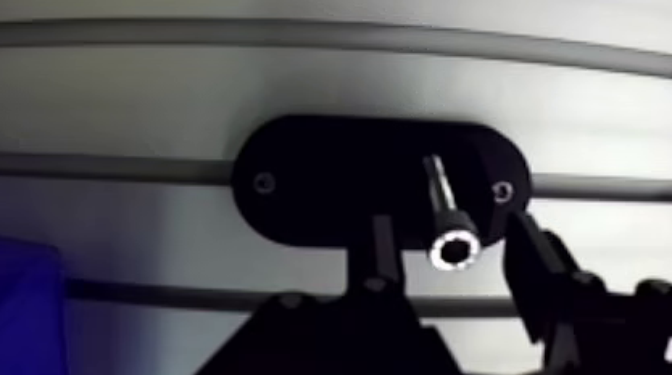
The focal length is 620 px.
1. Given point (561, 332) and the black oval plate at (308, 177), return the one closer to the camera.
point (561, 332)
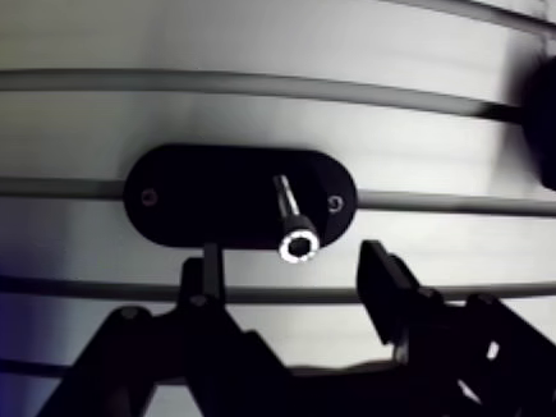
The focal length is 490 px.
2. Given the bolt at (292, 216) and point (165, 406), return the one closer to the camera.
the bolt at (292, 216)
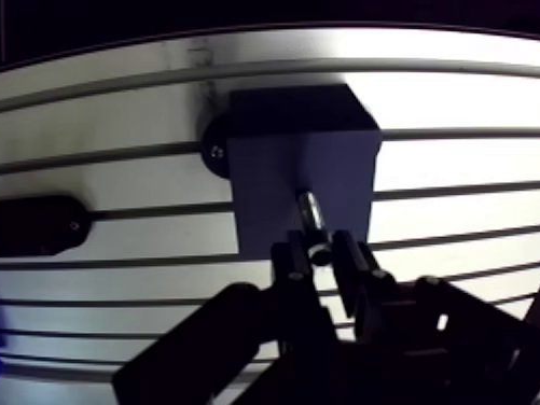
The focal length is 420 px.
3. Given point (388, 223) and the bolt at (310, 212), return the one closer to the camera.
the bolt at (310, 212)
